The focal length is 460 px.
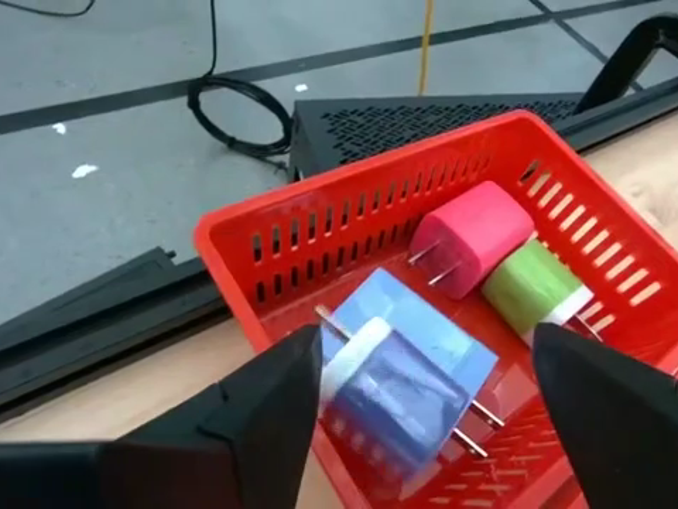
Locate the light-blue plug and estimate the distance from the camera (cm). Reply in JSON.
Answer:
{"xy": [425, 323], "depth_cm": 15.9}

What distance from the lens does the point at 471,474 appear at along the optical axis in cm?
14.1

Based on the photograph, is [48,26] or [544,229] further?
[48,26]

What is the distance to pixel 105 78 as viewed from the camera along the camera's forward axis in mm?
1343

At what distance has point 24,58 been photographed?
134.1cm

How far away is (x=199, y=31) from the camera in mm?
1519

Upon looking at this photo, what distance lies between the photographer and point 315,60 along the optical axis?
4.972 ft

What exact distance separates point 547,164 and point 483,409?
0.339ft

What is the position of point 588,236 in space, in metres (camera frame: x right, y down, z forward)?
(0.103, -0.007, 0.180)

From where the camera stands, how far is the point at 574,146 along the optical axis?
252 millimetres

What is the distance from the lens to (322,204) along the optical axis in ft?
0.507

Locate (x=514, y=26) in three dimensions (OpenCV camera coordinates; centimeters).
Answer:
(73.4, -95.3, 184.3)

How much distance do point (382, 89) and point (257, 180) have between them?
1.836ft

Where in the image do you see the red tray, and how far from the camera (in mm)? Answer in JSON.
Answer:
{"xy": [267, 232], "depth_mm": 148}

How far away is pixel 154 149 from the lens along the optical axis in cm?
122.3

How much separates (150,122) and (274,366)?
1.340m

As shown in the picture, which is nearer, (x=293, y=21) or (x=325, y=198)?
(x=325, y=198)

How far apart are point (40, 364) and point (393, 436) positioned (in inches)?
4.48
